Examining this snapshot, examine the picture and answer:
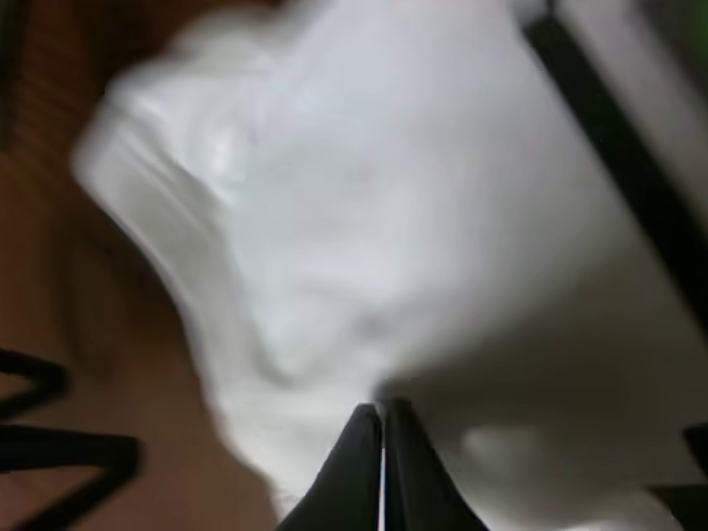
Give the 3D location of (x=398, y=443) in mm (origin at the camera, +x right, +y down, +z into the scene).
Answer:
(7, 28, 75)

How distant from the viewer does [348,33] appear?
0.460 ft

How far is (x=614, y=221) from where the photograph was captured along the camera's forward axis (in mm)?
110

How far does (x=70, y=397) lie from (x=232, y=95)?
8.52 inches

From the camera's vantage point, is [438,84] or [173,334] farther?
[173,334]

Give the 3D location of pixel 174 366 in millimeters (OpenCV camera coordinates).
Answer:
(-81, 46, 224)

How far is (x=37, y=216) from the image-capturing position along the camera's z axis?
0.27 meters

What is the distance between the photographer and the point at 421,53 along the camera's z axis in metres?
0.13

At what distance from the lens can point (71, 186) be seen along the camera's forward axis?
250 mm

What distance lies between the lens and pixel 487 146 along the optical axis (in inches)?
4.80

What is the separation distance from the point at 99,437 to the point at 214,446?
48 millimetres

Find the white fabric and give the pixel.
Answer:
[403, 295]

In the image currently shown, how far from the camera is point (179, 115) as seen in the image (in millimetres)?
167

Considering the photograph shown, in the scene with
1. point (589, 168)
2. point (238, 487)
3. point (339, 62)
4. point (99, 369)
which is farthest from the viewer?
point (99, 369)

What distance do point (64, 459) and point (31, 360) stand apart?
0.347 ft

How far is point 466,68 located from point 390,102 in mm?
23

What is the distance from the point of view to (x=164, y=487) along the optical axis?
243mm

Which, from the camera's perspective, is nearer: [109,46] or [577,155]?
[577,155]
